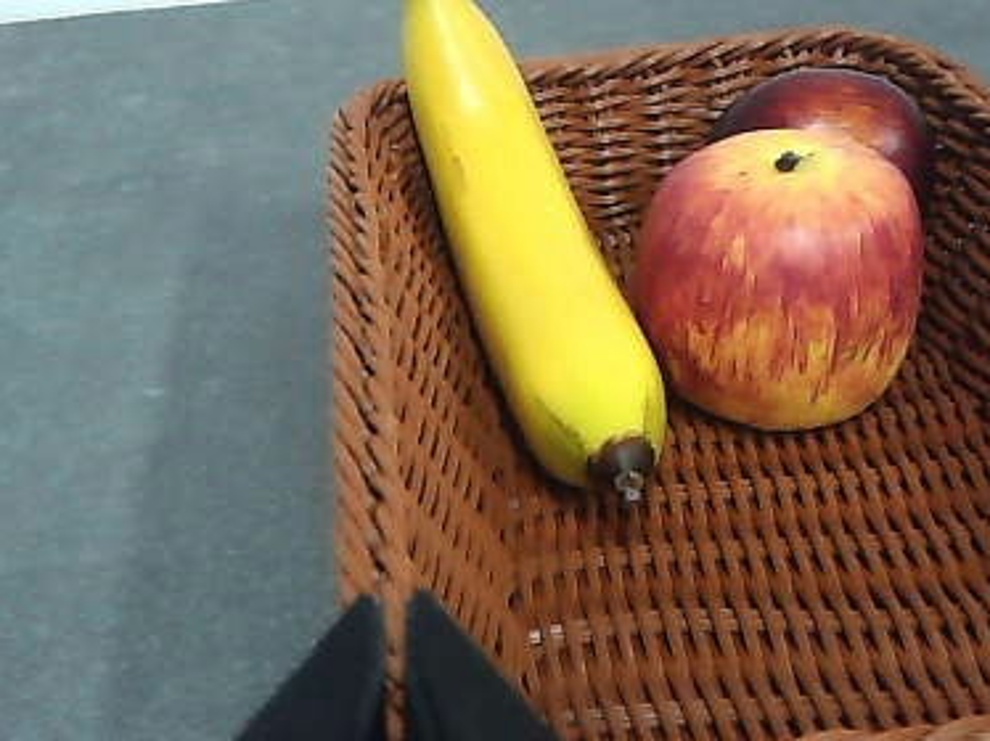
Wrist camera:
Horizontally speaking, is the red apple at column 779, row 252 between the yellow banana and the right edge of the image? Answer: yes
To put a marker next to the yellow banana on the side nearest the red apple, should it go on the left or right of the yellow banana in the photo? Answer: right
